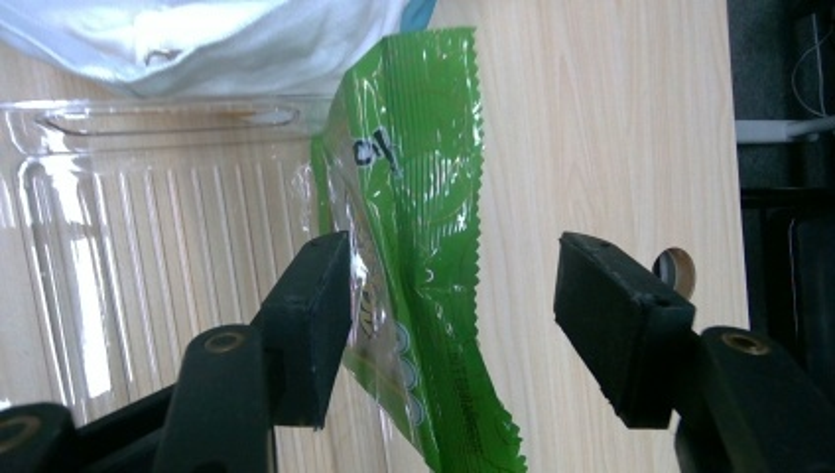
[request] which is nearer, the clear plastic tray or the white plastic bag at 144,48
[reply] the white plastic bag
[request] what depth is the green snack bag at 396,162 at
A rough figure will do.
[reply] 10 centimeters
